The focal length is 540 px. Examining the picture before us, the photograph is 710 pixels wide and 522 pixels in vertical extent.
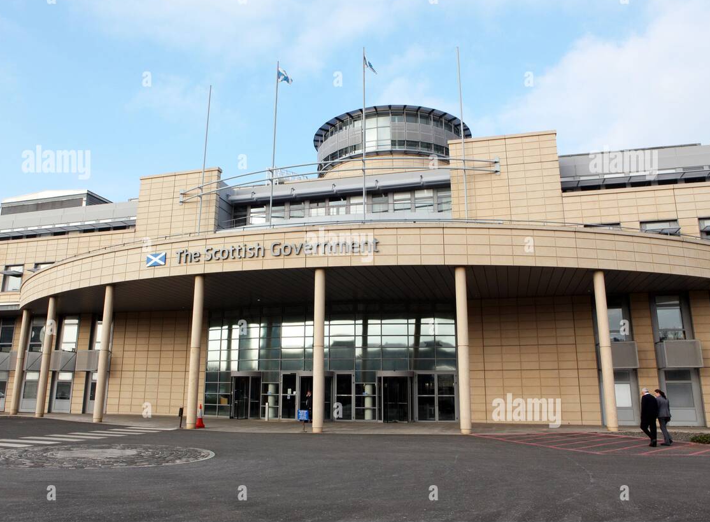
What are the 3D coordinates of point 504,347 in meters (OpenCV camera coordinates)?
(8.21, 4.74, 29.73)

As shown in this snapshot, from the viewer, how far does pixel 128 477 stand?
1050cm

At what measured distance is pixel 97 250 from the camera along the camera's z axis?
93.3 feet

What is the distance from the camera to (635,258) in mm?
23942

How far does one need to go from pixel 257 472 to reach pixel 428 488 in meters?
4.04

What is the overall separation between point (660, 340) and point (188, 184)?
95.1ft

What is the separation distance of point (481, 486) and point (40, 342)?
124 feet

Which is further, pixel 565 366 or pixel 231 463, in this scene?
pixel 565 366

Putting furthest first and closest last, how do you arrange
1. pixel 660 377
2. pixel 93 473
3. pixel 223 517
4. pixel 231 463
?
pixel 660 377, pixel 231 463, pixel 93 473, pixel 223 517

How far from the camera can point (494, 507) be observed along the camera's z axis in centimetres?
818

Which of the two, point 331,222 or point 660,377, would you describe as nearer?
point 660,377

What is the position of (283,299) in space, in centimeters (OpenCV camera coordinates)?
(-413, 223, 3095)

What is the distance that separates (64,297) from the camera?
32.6 meters

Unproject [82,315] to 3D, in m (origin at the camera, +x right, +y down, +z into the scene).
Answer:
(-19.26, 3.84, 37.41)

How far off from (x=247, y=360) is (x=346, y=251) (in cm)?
1261

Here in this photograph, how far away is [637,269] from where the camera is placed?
23837 millimetres

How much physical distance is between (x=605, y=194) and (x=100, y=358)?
92.3 feet

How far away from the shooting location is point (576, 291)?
1130 inches

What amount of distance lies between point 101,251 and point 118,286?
6.86ft

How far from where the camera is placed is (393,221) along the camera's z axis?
24.3m

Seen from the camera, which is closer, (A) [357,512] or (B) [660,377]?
(A) [357,512]

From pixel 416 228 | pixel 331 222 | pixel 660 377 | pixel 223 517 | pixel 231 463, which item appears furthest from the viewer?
pixel 331 222

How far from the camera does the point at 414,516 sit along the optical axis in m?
7.47
